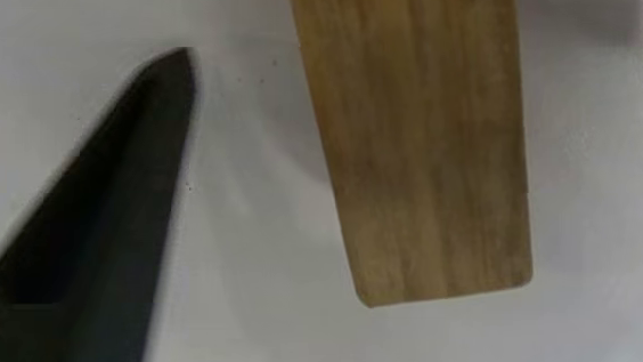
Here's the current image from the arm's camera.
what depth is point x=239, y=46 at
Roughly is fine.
131 millimetres
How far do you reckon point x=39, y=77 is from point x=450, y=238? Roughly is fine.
78 millimetres
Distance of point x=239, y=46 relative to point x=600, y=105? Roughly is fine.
70 millimetres
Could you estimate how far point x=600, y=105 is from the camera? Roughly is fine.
139 millimetres
